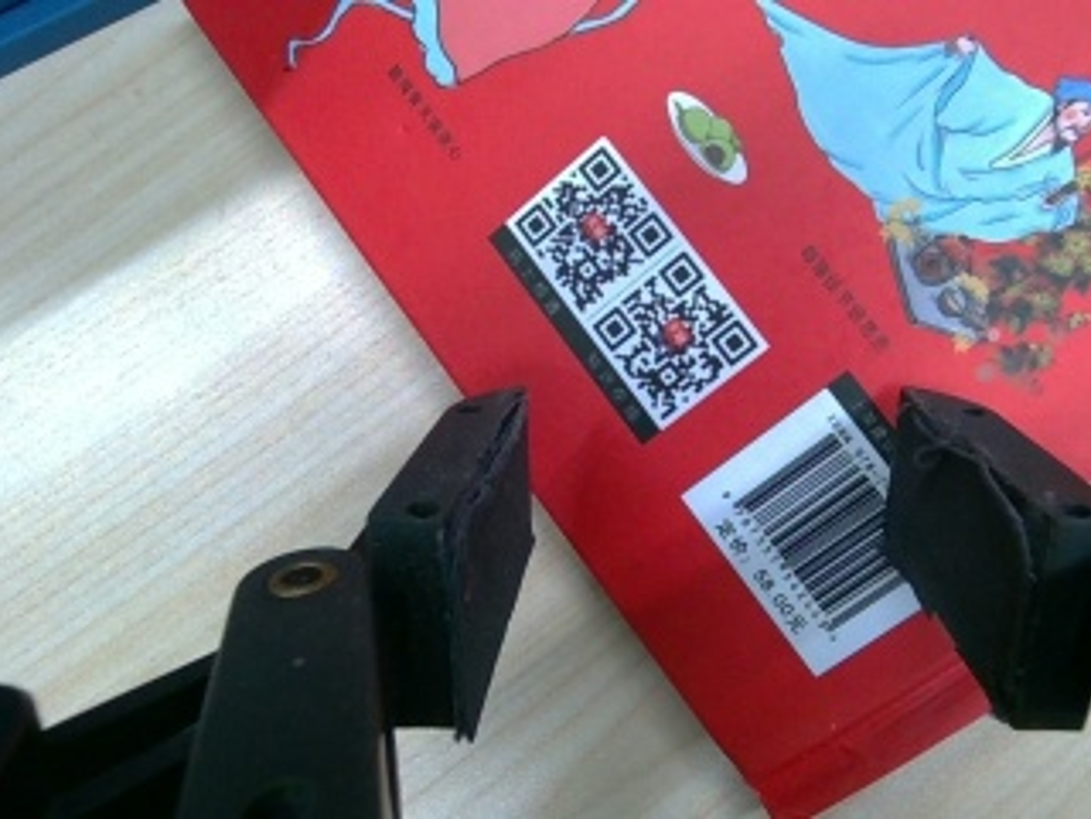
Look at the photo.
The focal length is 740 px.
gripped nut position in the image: Not in frame.
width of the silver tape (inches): Not in view.
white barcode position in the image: [816, 513]
